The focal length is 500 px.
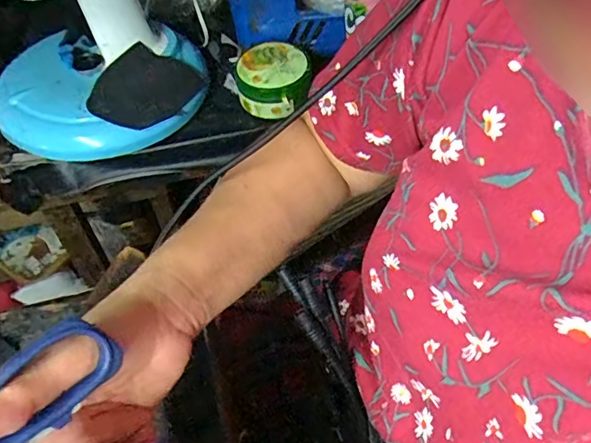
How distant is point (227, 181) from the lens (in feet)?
1.183

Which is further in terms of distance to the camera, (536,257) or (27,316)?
(27,316)

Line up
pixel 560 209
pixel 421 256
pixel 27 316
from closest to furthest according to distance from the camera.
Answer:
pixel 560 209
pixel 421 256
pixel 27 316

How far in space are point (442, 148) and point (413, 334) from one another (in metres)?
0.107

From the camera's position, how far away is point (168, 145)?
0.681 metres

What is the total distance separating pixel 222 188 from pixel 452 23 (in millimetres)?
189

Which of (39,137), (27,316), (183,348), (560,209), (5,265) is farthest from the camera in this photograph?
(5,265)

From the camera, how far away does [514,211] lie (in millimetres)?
211

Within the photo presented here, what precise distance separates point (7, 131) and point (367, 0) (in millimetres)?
493

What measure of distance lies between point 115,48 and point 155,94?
126 millimetres

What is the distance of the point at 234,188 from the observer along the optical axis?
14.01 inches

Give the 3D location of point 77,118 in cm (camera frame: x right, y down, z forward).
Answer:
(-28.0, -13.3, 64.0)

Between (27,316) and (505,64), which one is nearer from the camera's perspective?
(505,64)

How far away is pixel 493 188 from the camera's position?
0.220 metres

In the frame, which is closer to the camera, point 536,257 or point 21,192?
point 536,257

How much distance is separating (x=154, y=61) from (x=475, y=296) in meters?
0.603

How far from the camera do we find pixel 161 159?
68.3 centimetres

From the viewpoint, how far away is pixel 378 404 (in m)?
0.331

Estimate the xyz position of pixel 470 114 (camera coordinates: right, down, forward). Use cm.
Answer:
(7.9, -4.9, 22.5)

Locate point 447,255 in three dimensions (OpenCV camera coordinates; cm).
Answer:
(7.6, 1.7, 24.8)

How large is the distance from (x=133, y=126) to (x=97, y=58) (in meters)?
0.141

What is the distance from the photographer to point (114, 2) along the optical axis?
68.1 centimetres

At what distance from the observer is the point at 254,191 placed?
13.94 inches
